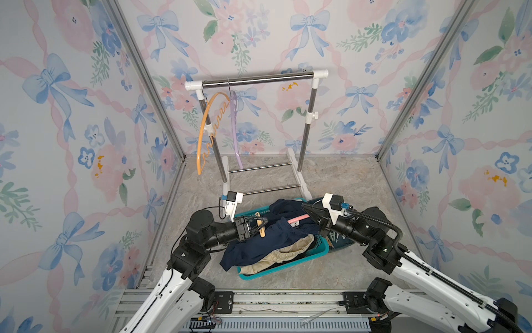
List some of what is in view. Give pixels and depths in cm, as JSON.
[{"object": "silver aluminium corner post", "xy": [160, 102], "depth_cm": 97.8}]
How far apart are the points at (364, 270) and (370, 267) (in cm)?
2.8
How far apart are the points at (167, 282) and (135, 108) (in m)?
0.72
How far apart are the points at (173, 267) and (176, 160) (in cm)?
86.5
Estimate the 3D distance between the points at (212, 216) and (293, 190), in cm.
61.6
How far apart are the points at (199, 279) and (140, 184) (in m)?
0.48
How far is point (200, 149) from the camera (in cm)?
66.2
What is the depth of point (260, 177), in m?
1.14
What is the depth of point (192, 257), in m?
0.52
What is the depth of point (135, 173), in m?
0.84
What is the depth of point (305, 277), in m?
0.82
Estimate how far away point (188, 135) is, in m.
1.17
